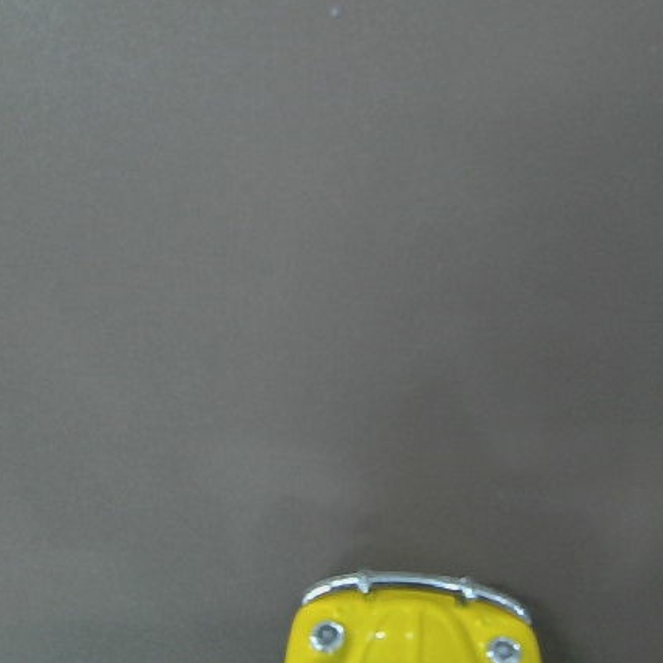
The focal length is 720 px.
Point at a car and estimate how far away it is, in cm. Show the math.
Location: (390, 643)
Endpoints: (288, 642), (538, 642)
Size in the image = 538 - 288 = 250 px
Real size ≈ 4.5 cm
Depth = focal length · real size / size in the image = 720 · 4.5 / 250 = 13.0 cm
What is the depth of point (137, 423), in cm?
15.4
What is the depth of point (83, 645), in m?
0.16
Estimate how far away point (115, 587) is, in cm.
15.9
